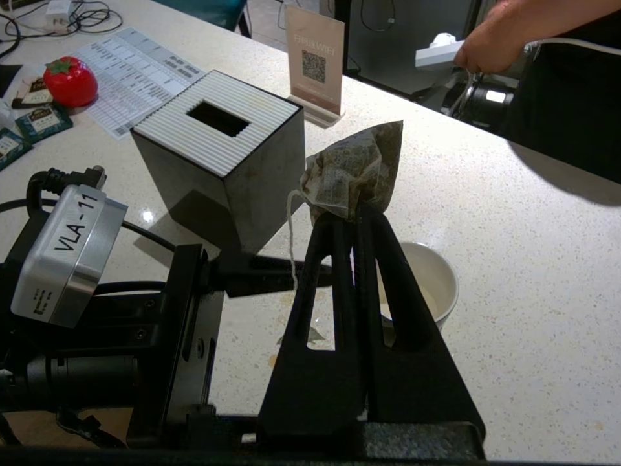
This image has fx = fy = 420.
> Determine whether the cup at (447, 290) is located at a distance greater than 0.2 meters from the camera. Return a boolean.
True
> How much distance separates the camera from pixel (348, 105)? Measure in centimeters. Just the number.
68.3
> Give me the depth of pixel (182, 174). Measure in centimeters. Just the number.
44.0
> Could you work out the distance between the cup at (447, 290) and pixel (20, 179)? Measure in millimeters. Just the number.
617
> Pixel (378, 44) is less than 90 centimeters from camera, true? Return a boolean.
False
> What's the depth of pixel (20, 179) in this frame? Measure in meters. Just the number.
0.615
